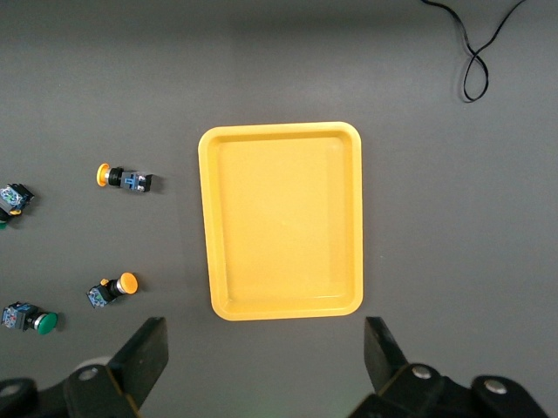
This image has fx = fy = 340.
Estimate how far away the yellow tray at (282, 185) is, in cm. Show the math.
Real size ≈ 32.9 cm
Edges: (278, 125), (287, 317)
Size in pixels = √((287 − 278)² + (317 − 125)²) = 192 px
Distance = focal length × real size ÷ size in pixels = 340 × 32.9 ÷ 192 = 58.3 cm
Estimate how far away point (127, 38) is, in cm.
55.1
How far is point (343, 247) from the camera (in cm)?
60.1
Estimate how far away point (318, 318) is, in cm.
62.4
